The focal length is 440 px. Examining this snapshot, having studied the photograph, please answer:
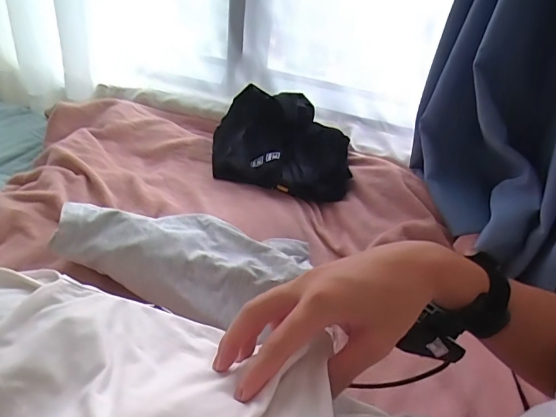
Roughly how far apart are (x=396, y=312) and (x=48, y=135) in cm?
73.1

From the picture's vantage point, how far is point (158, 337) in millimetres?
340

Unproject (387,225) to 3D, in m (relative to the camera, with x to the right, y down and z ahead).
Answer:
(0.173, 0.028, 0.692)

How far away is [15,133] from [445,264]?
0.88 m

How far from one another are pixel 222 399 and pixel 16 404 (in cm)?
14.2

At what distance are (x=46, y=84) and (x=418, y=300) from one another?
3.002ft

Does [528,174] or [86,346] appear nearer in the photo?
[86,346]

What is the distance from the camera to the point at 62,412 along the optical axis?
0.28m

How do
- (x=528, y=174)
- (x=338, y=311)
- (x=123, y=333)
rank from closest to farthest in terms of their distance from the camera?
(x=338, y=311)
(x=123, y=333)
(x=528, y=174)

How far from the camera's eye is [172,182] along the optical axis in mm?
730

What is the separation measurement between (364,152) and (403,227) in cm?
23.3

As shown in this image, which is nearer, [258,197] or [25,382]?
[25,382]

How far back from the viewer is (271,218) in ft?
2.27

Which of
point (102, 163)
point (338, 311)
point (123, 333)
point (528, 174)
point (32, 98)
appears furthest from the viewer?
point (32, 98)

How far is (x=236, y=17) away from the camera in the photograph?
2.863ft

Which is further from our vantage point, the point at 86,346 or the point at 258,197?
the point at 258,197

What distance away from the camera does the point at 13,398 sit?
29.9 cm

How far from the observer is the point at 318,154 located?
799 millimetres

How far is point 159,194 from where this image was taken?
0.68 m

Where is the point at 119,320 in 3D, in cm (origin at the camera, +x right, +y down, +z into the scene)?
(-12.6, 8.9, 34.8)

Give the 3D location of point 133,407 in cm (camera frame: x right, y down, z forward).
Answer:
(-8.6, 11.9, 26.1)

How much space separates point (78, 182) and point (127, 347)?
38.4 cm

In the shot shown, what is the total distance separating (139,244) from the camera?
0.50 metres
